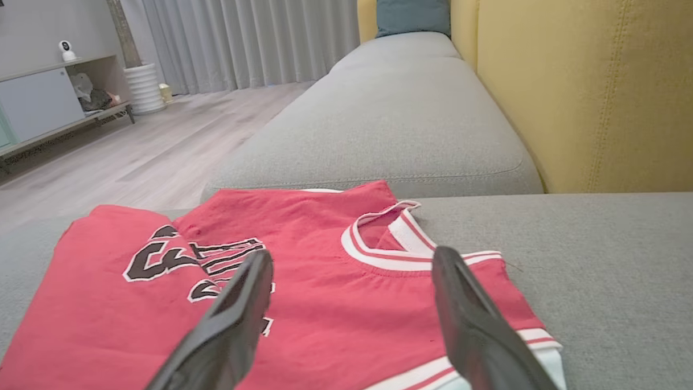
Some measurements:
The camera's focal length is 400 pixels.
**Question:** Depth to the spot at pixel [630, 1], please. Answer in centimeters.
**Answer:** ~42.1 centimeters

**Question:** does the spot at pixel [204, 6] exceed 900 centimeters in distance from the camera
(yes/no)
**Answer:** No

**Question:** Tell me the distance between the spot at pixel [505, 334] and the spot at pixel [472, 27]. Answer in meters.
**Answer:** ~1.643 meters

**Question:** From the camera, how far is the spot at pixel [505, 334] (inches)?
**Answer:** ~3.0 inches

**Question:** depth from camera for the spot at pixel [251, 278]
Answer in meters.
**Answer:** ~0.095 meters

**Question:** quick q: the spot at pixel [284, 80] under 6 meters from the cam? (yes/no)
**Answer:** Yes

